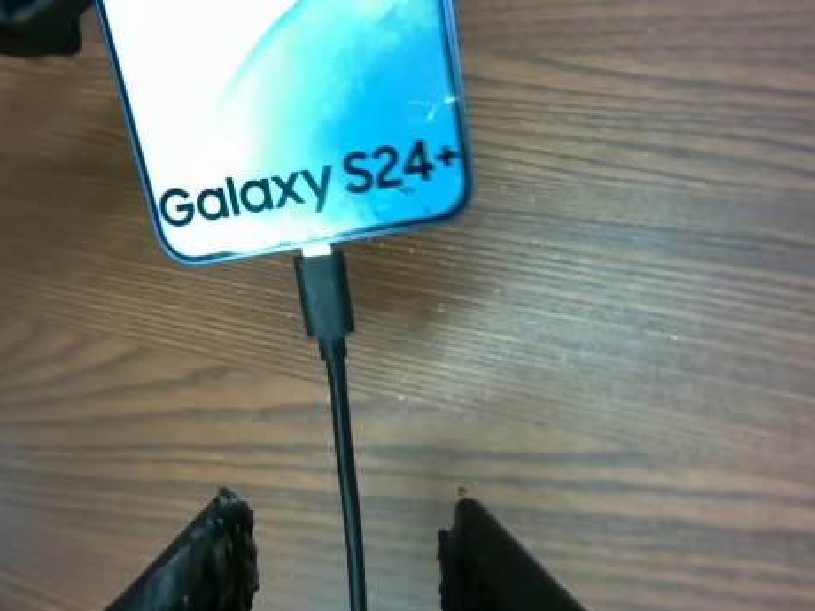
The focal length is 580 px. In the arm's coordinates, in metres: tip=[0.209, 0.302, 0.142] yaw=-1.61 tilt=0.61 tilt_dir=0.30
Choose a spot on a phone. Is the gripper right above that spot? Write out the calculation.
Phone: at (291, 96)
Spot straight below the gripper: (440, 450)
Gap right in the picture ~ -0.016 m
Gap up in the picture ~ 0.082 m
Picture right, in the arm's axes = (cos(yaw), sin(yaw)) = (cos(-1.61), sin(-1.61)) = (-0.039, -0.999)
Picture up, in the arm's axes = (-sin(yaw), cos(yaw)) = (0.999, -0.039)
Move = gap right * picture right + gap up * picture up = -0.016 * (-0.039, -0.999) + 0.082 * (0.999, -0.039) = (0.083, 0.013) m
Goal = tip + move = (0.209, 0.302) + (0.083, 0.013) = (0.292, 0.315) m
Distance to move = sqrt(0.083**2 + 0.013**2) = 0.084 m
Lined up (within 0.02 m)? 0.084 >= 0.02, so no
